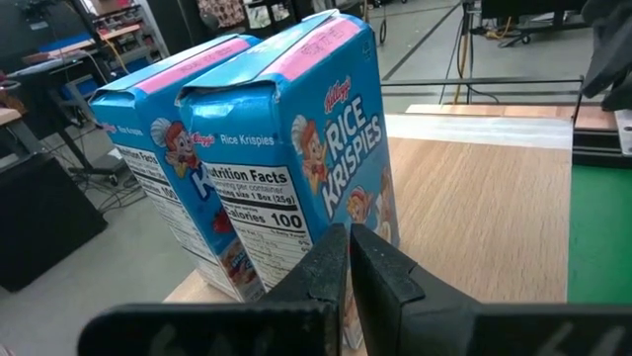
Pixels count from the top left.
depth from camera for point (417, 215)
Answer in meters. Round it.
Approximately 0.20 meters
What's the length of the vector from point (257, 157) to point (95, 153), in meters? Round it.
Approximately 3.74 meters
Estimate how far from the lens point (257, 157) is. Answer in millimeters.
Approximately 92 millimeters
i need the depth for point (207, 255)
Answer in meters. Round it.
Approximately 0.16 meters
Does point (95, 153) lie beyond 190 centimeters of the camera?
Yes
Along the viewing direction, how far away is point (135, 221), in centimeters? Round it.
Approximately 213 centimeters
